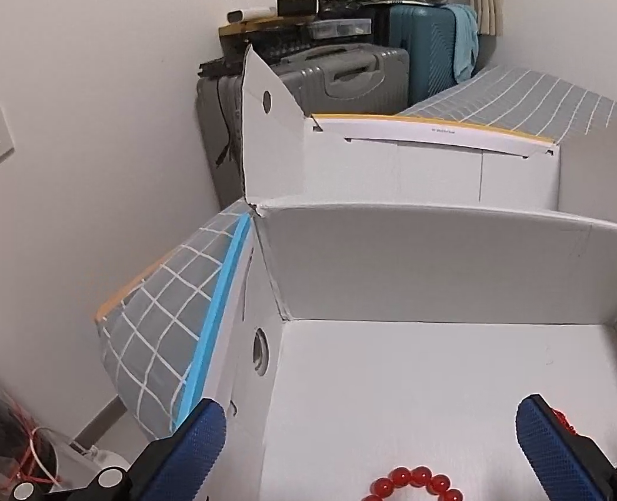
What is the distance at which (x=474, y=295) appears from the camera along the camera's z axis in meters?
0.26

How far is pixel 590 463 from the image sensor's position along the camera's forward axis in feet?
0.17

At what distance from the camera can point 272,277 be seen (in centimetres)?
27.4

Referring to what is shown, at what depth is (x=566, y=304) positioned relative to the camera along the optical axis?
251mm

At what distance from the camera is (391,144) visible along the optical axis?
43.0cm

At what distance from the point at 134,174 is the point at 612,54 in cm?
136.8

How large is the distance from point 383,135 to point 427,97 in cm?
56.4

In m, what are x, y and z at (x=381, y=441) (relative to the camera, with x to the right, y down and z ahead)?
(0.048, 0.132, 0.224)

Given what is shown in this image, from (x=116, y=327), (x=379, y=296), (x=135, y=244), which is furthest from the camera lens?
(x=135, y=244)

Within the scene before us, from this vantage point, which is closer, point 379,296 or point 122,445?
point 379,296

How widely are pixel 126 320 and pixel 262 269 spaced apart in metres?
0.20

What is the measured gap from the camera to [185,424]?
0.09 metres

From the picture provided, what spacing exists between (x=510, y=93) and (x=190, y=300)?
0.95m

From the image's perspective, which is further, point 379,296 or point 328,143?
point 328,143

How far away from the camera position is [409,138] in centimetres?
42.5

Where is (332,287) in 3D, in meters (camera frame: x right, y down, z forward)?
(0.018, 0.028, 0.275)

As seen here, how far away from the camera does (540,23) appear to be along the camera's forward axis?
0.84 metres

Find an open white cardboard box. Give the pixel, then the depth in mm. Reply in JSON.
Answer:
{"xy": [432, 266], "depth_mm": 247}
